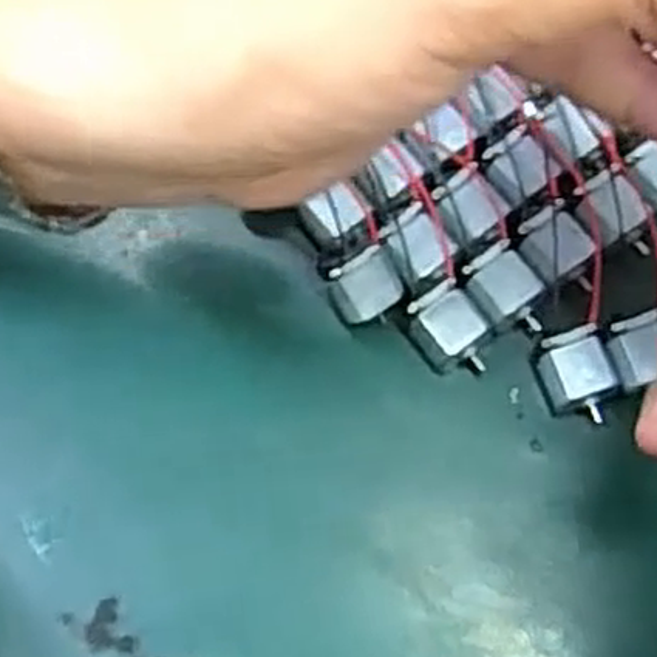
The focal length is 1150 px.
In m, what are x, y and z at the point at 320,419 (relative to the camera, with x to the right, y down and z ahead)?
(-0.002, 0.027, 0.335)

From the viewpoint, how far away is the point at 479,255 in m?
0.331

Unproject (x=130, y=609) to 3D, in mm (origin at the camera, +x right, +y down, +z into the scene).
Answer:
(-55, 78, 319)

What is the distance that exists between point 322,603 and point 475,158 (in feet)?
0.448

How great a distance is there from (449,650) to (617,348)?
9.7cm

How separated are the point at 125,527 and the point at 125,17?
16.3 centimetres

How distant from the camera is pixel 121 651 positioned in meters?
0.315

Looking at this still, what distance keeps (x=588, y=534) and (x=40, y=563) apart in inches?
6.09

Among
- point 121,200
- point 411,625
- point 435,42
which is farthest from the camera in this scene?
point 411,625

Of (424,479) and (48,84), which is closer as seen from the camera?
(48,84)

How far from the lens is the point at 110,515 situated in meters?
0.327

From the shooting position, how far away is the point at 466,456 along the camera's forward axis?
329mm

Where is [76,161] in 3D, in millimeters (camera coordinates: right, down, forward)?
(-49, -33, 230)

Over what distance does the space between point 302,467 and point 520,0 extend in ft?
0.565

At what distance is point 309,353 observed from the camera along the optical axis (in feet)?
1.125

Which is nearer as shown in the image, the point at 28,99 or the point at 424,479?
the point at 28,99

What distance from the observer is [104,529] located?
0.326 metres

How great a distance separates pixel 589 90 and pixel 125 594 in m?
0.184

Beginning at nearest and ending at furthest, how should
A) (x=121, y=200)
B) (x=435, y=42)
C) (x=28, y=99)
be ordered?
(x=435, y=42) → (x=28, y=99) → (x=121, y=200)

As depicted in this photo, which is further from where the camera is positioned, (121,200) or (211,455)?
(211,455)

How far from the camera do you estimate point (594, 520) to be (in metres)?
0.321

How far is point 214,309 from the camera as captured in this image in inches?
13.68

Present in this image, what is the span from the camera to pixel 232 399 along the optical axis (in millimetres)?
338
